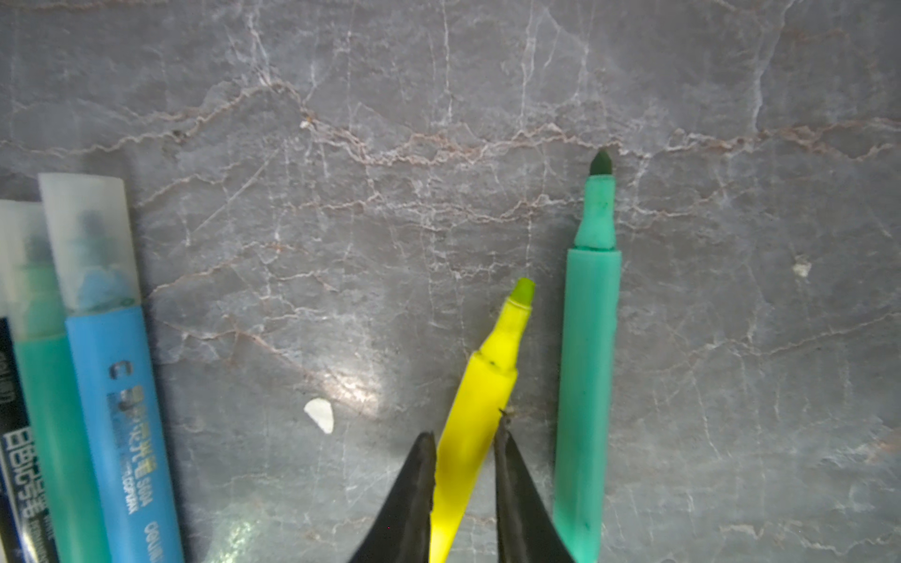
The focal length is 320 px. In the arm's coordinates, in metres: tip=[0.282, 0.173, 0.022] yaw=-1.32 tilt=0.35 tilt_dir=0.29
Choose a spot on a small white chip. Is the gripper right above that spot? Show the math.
Small white chip: at (320, 414)
Spot straight below the gripper: (458, 452)
Offset right in the picture: about -0.047 m
Offset up in the picture: about 0.004 m
Picture right, in the arm's axes = (cos(yaw), sin(yaw)) = (cos(-1.32), sin(-1.32)) = (0.248, -0.969)
Picture up, in the arm's axes = (-sin(yaw), cos(yaw)) = (0.969, 0.248)
Move = offset right * picture right + offset up * picture up = -0.047 * (0.248, -0.969) + 0.004 * (0.969, 0.248) = (-0.008, 0.047) m
New position = tip + move = (0.282, 0.173) + (-0.008, 0.047) = (0.274, 0.220) m
Length of the move = sqrt((-0.008)^2 + 0.047^2) = 0.048 m
Lined up (within 0.02 m)? 0.048 >= 0.02, so no
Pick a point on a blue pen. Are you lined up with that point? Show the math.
Blue pen: at (122, 414)
Spot straight below the gripper: (458, 452)
Offset right in the picture: about -0.098 m
Offset up in the picture: about 0.011 m
Picture right, in the arm's axes = (cos(yaw), sin(yaw)) = (cos(-1.32), sin(-1.32)) = (0.248, -0.969)
Picture up, in the arm's axes = (-sin(yaw), cos(yaw)) = (0.969, 0.248)
Move = offset right * picture right + offset up * picture up = -0.098 * (0.248, -0.969) + 0.011 * (0.969, 0.248) = (-0.014, 0.098) m
New position = tip + move = (0.282, 0.173) + (-0.014, 0.098) = (0.268, 0.271) m
Length of the move = sqrt((-0.014)^2 + 0.098^2) = 0.099 m
Lined up (within 0.02 m)? 0.099 >= 0.02, so no
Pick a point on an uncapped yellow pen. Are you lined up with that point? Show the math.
Uncapped yellow pen: at (498, 365)
Spot straight below the gripper: (458, 452)
Offset right in the picture: about 0.012 m
Offset up in the picture: about 0.025 m
Picture right, in the arm's axes = (cos(yaw), sin(yaw)) = (cos(-1.32), sin(-1.32)) = (0.248, -0.969)
Picture up, in the arm's axes = (-sin(yaw), cos(yaw)) = (0.969, 0.248)
Move = offset right * picture right + offset up * picture up = 0.012 * (0.248, -0.969) + 0.025 * (0.969, 0.248) = (0.027, -0.005) m
New position = tip + move = (0.282, 0.173) + (0.027, -0.005) = (0.309, 0.168) m
Length of the move = sqrt(0.027^2 + (-0.005)^2) = 0.027 m
Lined up (within 0.02 m)? 0.027 >= 0.02, so no
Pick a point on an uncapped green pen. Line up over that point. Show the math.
Uncapped green pen: at (587, 365)
Spot straight below the gripper: (458, 452)
Offset right in the picture: about 0.037 m
Offset up in the picture: about 0.025 m
Picture right, in the arm's axes = (cos(yaw), sin(yaw)) = (cos(-1.32), sin(-1.32)) = (0.248, -0.969)
Picture up, in the arm's axes = (-sin(yaw), cos(yaw)) = (0.969, 0.248)
Move = offset right * picture right + offset up * picture up = 0.037 * (0.248, -0.969) + 0.025 * (0.969, 0.248) = (0.033, -0.030) m
New position = tip + move = (0.282, 0.173) + (0.033, -0.030) = (0.315, 0.143) m
Length of the move = sqrt(0.033^2 + (-0.030)^2) = 0.045 m
Lined up before the move (within 0.02 m)? 0.045 >= 0.02, so no
